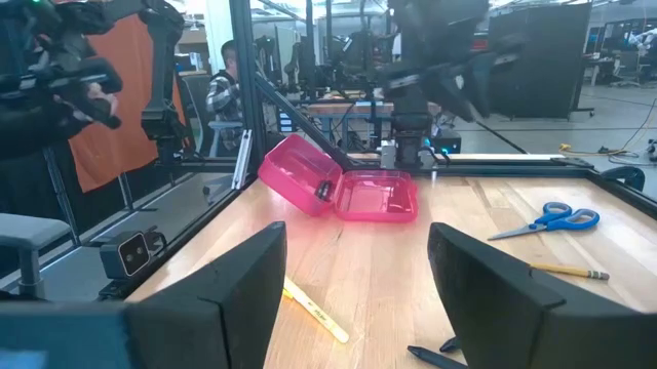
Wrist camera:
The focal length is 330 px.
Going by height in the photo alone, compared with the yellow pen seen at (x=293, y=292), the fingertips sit higher.
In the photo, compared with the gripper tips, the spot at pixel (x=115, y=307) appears lower.
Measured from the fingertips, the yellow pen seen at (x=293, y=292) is 28.0 centimeters away.
